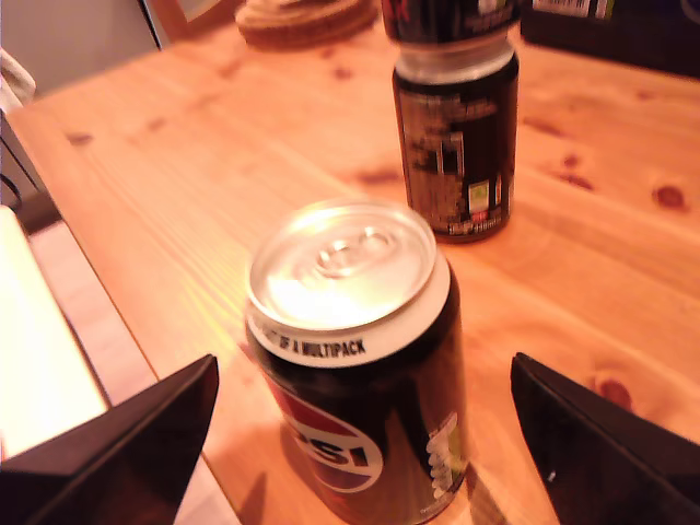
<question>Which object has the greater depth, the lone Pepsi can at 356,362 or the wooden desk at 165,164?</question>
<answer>The wooden desk.</answer>
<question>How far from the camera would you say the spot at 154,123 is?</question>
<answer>53 cm.</answer>
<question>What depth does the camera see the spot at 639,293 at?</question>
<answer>25 cm.</answer>
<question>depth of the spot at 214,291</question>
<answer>31 cm.</answer>
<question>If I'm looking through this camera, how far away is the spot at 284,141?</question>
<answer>45 cm.</answer>
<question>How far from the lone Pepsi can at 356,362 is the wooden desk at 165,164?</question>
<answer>39 cm.</answer>
